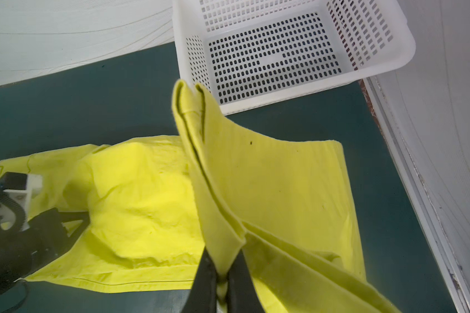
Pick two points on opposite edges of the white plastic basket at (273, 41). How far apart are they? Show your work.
Physical size ≈ 36.6 cm
Edges: (176, 47), (415, 47)
Apparent size = 415 − 176 = 239 px
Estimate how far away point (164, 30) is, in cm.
46.9
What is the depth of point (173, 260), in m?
0.324
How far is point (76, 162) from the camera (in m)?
0.360
